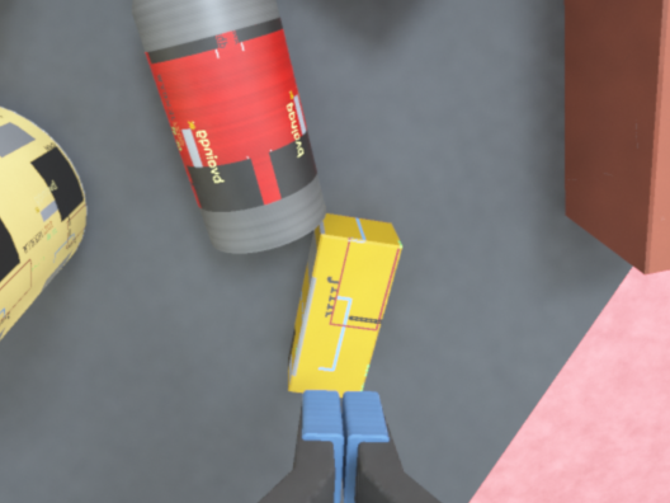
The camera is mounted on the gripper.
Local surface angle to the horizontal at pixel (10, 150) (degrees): 90
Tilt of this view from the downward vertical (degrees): 27
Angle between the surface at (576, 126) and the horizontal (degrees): 90
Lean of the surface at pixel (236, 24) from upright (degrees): 63
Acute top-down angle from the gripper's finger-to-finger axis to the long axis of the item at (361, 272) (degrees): 82
